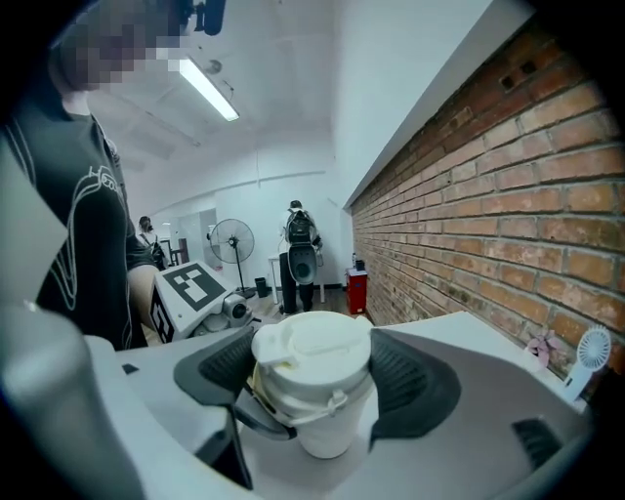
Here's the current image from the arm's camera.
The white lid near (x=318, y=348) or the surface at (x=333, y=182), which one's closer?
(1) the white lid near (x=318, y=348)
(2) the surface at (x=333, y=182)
1
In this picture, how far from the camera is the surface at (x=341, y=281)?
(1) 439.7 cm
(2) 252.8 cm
2
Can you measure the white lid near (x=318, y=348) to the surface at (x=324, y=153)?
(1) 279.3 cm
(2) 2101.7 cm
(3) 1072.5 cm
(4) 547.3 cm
1
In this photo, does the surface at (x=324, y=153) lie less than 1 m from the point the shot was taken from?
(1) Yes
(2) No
2
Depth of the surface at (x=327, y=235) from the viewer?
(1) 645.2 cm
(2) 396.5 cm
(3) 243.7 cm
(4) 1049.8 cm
3
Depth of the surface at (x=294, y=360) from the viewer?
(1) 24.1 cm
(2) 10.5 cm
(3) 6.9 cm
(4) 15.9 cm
3
